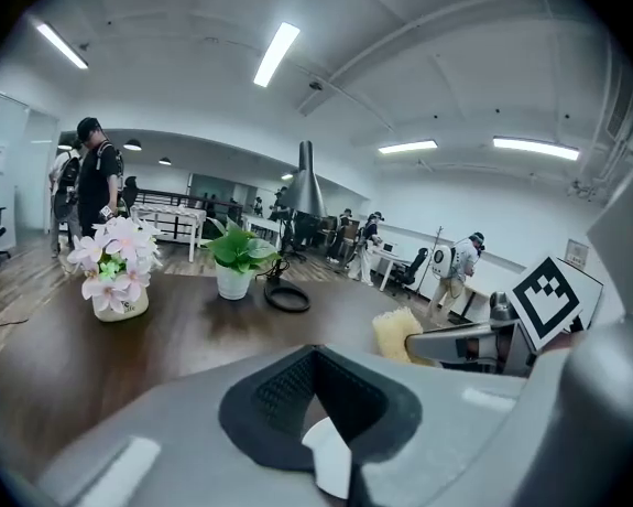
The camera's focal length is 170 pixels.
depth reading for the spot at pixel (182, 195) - 2.61 meters.
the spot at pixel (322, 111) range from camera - 2.91 meters.
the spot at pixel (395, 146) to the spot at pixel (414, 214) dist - 1.71 meters.
